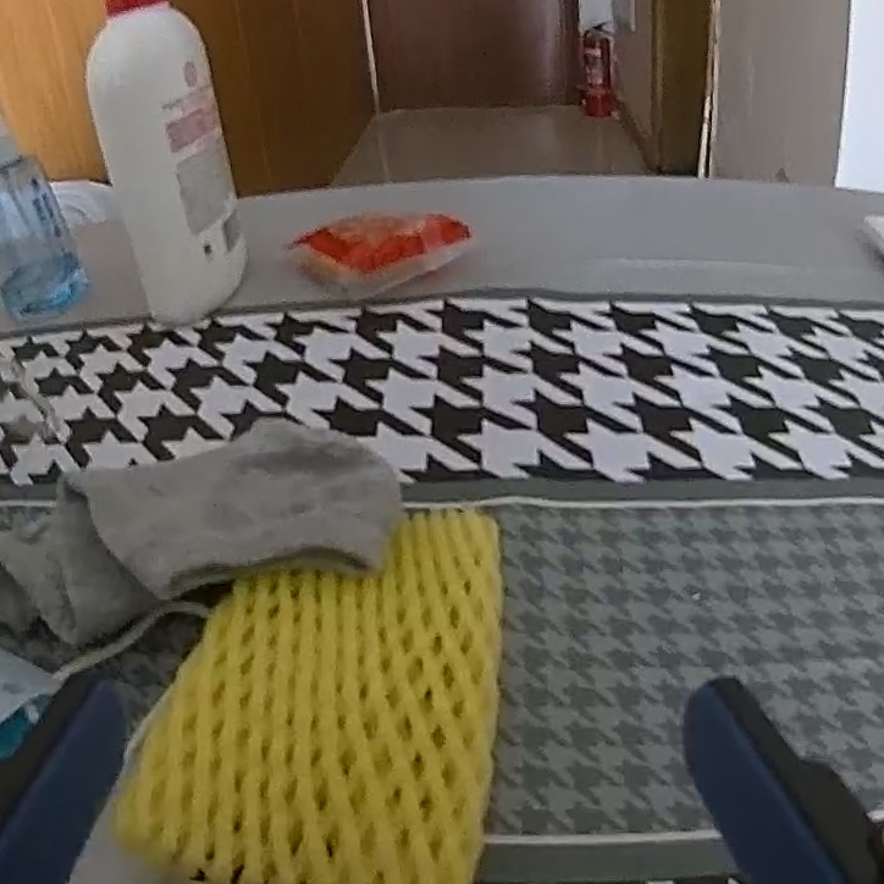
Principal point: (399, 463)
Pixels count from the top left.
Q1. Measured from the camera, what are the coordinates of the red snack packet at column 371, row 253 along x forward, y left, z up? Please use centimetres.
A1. 32.2, 1.4, 9.8

